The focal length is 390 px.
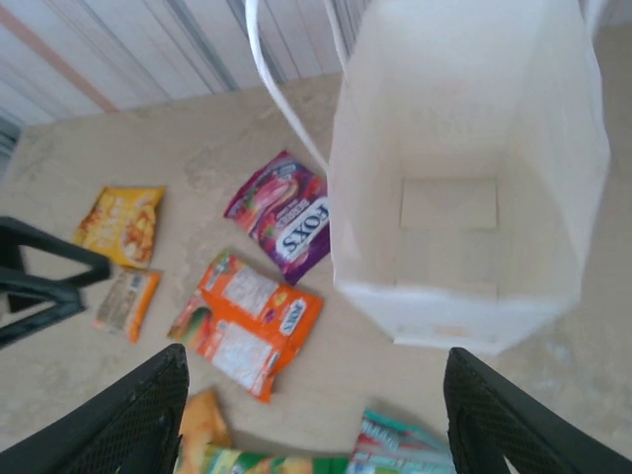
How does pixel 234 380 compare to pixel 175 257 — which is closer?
pixel 234 380

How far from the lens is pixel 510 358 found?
0.39 meters

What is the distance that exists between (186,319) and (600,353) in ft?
1.52

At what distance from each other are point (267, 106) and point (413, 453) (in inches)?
20.44

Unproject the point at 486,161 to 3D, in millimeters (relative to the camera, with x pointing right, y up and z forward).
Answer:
(196, 83, 439)

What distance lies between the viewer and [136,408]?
68 millimetres

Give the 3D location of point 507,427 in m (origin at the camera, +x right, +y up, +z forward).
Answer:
(0.033, -0.033, 0.066)

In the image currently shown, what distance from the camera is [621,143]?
437 millimetres

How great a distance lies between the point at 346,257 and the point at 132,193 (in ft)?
1.67

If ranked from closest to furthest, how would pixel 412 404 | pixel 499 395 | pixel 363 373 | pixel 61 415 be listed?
pixel 499 395 < pixel 412 404 < pixel 363 373 < pixel 61 415

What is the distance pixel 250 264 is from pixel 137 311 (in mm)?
175

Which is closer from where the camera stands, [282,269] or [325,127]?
[282,269]

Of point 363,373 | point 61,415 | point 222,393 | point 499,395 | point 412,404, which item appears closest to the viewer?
point 499,395

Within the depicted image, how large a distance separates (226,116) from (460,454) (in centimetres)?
64.1

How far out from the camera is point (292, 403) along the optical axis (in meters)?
0.45

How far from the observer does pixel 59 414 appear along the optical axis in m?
0.54

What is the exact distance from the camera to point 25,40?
1.987ft

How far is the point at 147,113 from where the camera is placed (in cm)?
71.5

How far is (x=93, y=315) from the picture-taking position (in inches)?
22.89

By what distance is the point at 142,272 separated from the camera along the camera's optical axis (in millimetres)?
571

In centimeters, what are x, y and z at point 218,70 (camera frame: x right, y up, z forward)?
(-15.4, 26.7, 62.9)

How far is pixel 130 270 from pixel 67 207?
0.23 metres

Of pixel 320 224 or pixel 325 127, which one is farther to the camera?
pixel 325 127
